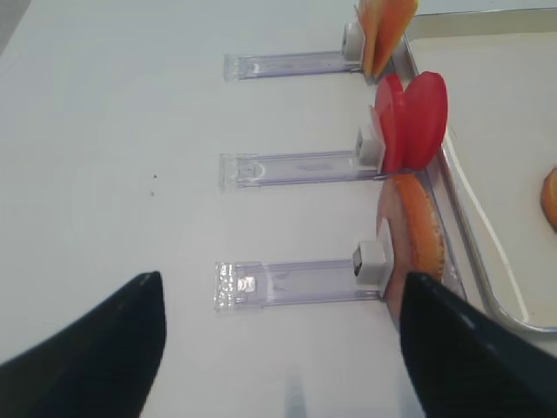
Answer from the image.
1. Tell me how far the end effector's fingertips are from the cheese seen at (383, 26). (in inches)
14.9 inches
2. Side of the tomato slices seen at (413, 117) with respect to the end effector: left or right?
Right
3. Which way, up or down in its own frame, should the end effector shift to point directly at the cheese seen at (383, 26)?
Up
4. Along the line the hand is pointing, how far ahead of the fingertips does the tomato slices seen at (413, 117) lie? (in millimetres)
235 millimetres
